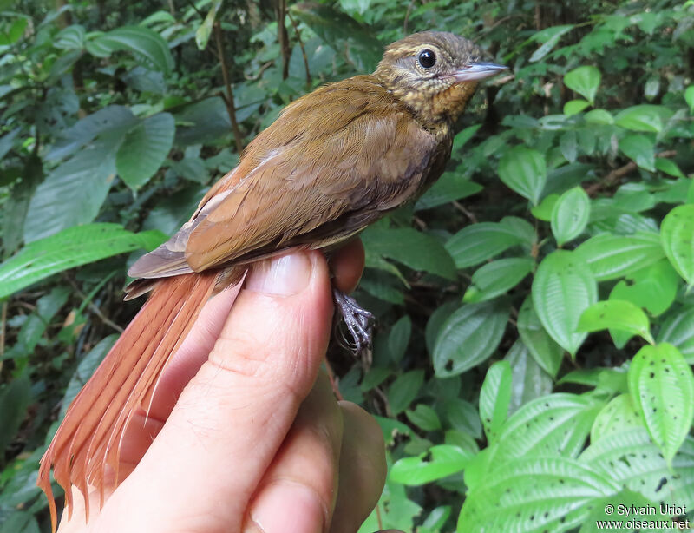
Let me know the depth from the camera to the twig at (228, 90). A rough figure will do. around 58 cm
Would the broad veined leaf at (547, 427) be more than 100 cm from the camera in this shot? no
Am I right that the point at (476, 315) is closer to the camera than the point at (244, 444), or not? no
